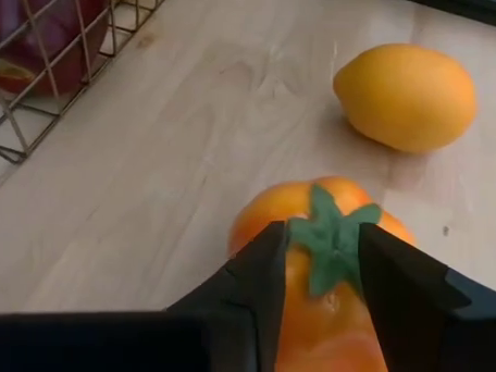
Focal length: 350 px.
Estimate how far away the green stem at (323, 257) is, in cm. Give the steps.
Actual size ≈ 3.0 cm
Endpoints: (313, 295), (338, 206)
Size in pixels = sqrt((338 - 313)^2 + (295 - 206)^2) = 92 px
Depth = focal length * actual size / size in pixels = 350 * 3.0 / 92 = 11.4 cm
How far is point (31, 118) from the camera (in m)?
0.198
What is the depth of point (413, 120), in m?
0.186
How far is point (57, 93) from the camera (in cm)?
17.9
